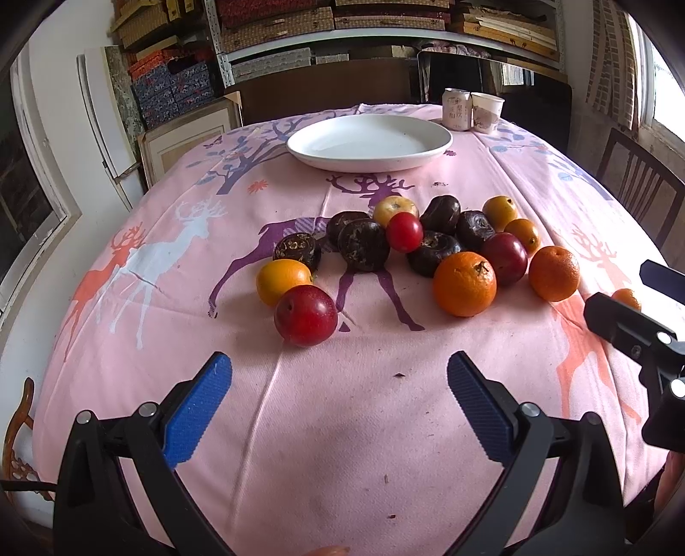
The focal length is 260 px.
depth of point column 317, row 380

Around 0.155 metres.

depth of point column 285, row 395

Around 0.149 metres.

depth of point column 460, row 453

Around 0.109 metres.

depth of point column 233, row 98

Around 0.964 metres.

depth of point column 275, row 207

Around 0.300 metres.

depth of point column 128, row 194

Around 1.060 metres.

